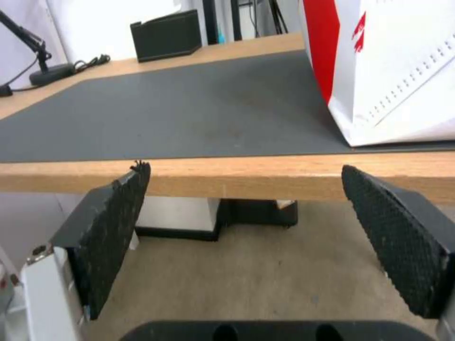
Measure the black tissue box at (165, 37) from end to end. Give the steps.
Actual span ~ 21.8 cm
Edge pixels: (134, 44), (199, 30)
Span in pixels = sqrt((199 - 134)**2 + (44 - 30)**2) = 66 px
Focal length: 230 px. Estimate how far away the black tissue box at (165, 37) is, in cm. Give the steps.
Depth = focal length * actual span / span in pixels = 230 * 21.8 / 66 = 76.0 cm
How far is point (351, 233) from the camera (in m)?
1.228
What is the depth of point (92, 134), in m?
0.387
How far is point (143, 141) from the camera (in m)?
0.333
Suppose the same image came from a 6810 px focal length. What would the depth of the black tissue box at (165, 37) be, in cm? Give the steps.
Depth = focal length * actual span / span in pixels = 6810 * 21.8 / 66 = 2249.4 cm
